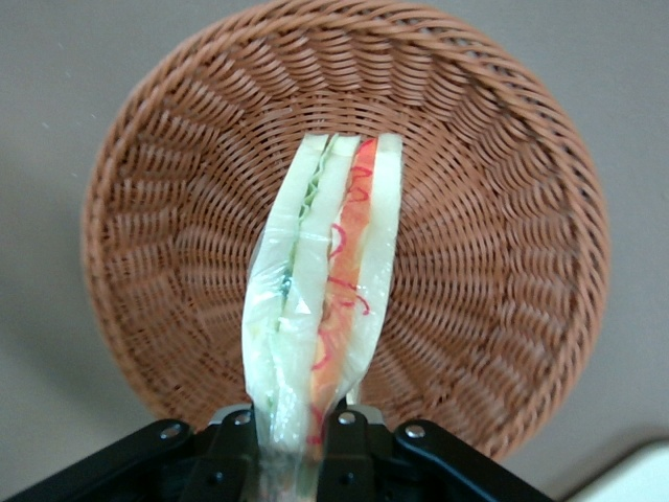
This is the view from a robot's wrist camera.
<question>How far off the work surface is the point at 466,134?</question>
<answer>About 0.8in.</answer>
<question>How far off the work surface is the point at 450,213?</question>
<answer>About 0.6in.</answer>
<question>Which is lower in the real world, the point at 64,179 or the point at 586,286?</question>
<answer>The point at 64,179.</answer>
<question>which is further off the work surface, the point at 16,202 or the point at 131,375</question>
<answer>The point at 131,375.</answer>
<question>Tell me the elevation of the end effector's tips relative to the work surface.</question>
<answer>About 4.9in.</answer>
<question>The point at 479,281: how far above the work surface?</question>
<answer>About 0.6in.</answer>
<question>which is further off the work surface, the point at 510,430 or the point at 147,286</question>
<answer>The point at 510,430.</answer>
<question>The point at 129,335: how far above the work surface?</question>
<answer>About 1.9in.</answer>
